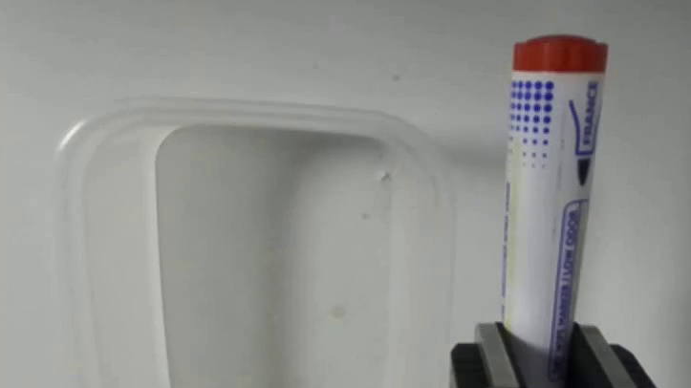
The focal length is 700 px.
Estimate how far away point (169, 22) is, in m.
0.220
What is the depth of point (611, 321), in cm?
28.5
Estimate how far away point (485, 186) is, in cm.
25.5
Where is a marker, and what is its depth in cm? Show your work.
Pixel: (556, 196)
Edges: (505, 233), (582, 242)
Apparent size = sqrt((582 - 505)^2 + (242 - 233)^2) = 78 px
Actual size ≈ 1.7 cm
Distance from the camera = focal length * actual size / apparent size = 700 * 1.7 / 78 = 15.3 cm
